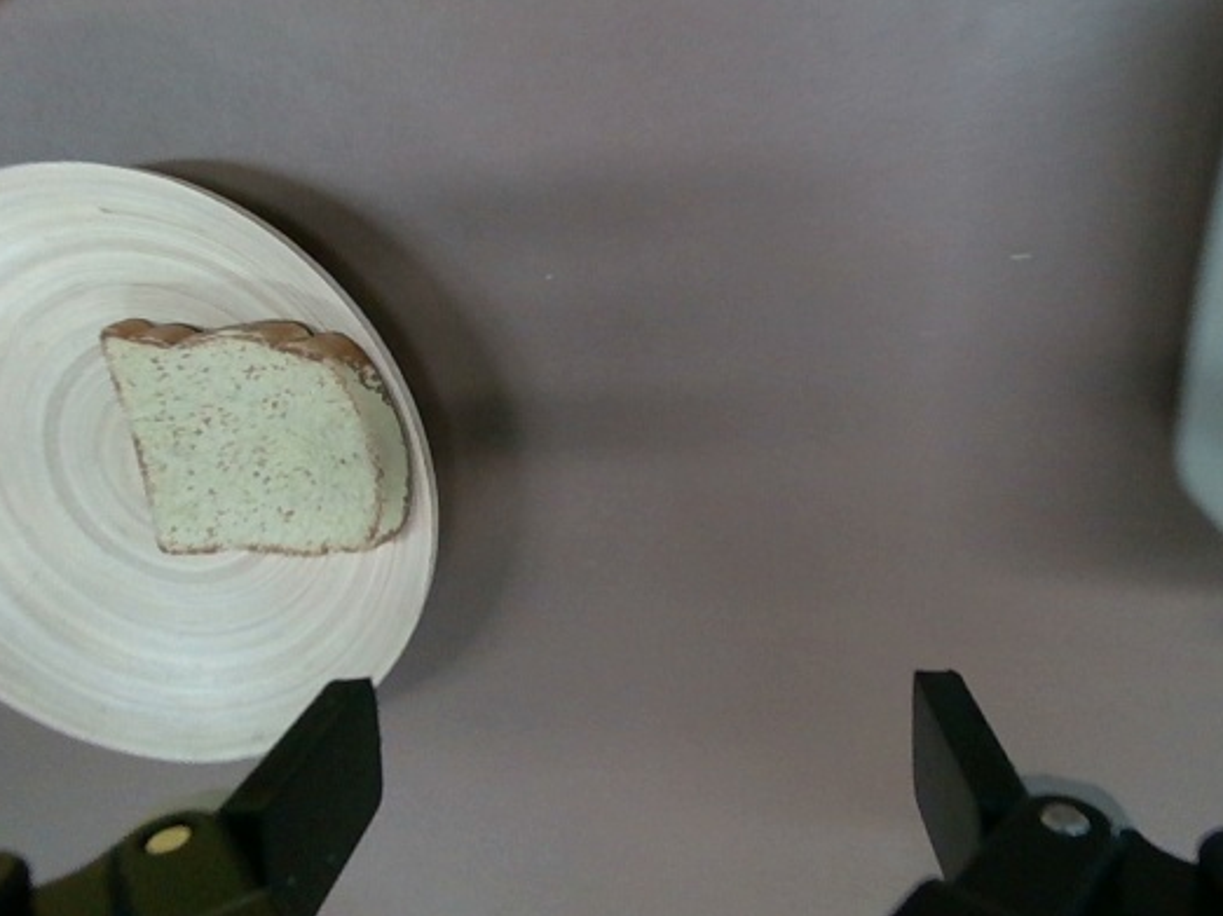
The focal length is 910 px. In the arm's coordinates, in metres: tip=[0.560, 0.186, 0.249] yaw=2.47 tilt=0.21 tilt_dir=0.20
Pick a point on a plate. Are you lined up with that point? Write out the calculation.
Plate: at (181, 659)
Where the gripper would land: (753, 335)
Gap right in the image ≈ -0.301 m
Gap up in the image ≈ -0.177 m
Image right, in the arm's axes = (cos(yaw), sin(yaw)) = (cos(2.47), sin(2.47)) = (-0.783, 0.622)
Image up, in the arm's axes = (-sin(yaw), cos(yaw)) = (-0.622, -0.783)
Move = gap right · image right + gap up · image up = -0.301 · (-0.783, 0.622) + (-0.177) · (-0.622, -0.783) = (0.346, -0.049) m
Target = tip + move = (0.560, 0.186) + (0.346, -0.049) = (0.906, 0.137) m
Length of the move = √(0.346² + (-0.049)²) = 0.349 m
Lined up (within 0.02 m)? 0.349 ≥ 0.02, so no
